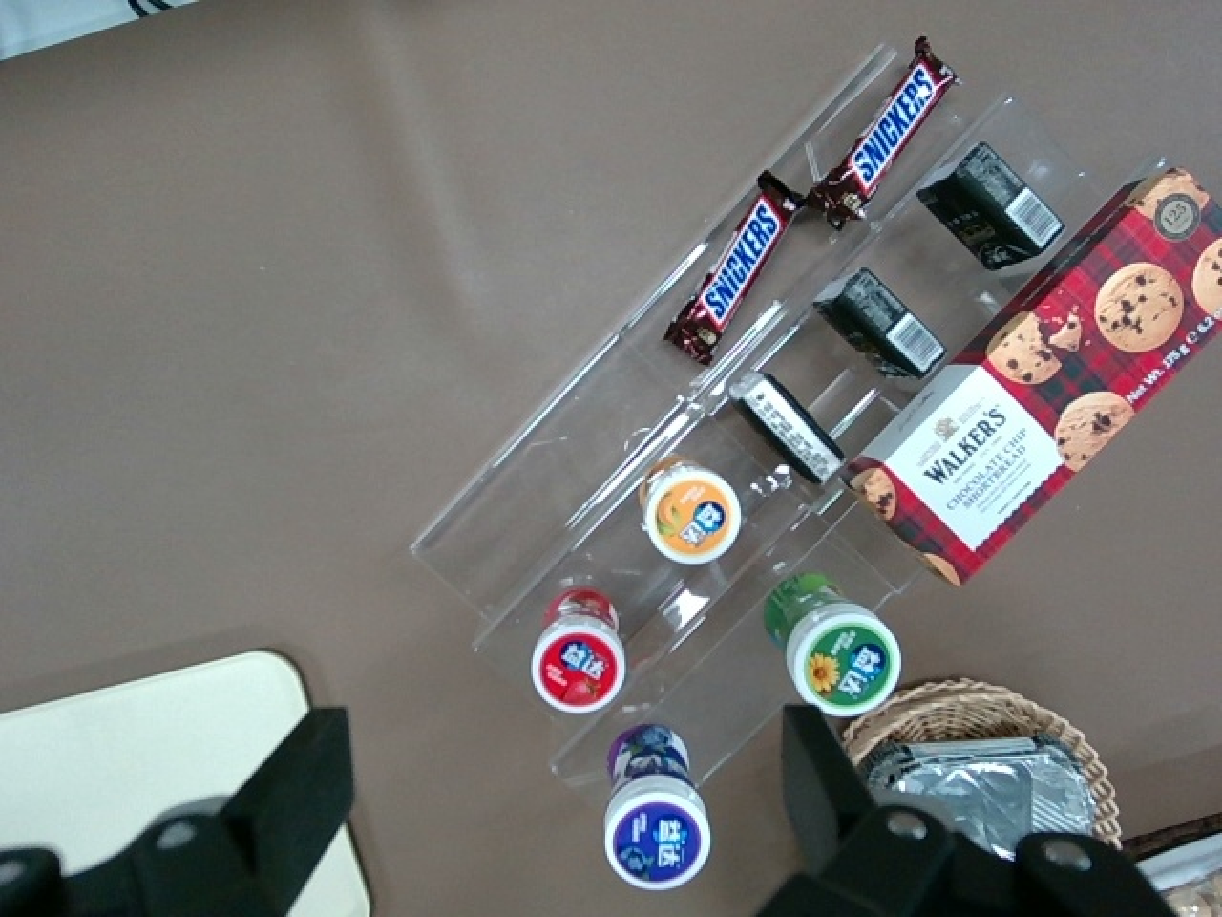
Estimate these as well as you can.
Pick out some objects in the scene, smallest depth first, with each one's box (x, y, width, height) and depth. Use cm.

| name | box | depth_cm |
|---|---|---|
| green lid jar | [764, 573, 137, 143] | 39.0 |
| blue lid jar | [605, 724, 105, 166] | 39.9 |
| small black box | [918, 141, 146, 128] | 42.9 |
| small black box | [813, 267, 132, 111] | 43.2 |
| small black box | [731, 371, 113, 114] | 43.4 |
| brown chocolate bar | [806, 36, 154, 193] | 49.8 |
| brown chocolate bar | [664, 172, 140, 193] | 51.7 |
| wicker basket | [844, 680, 277, 168] | 56.9 |
| clear plastic tray | [412, 48, 692, 754] | 58.1 |

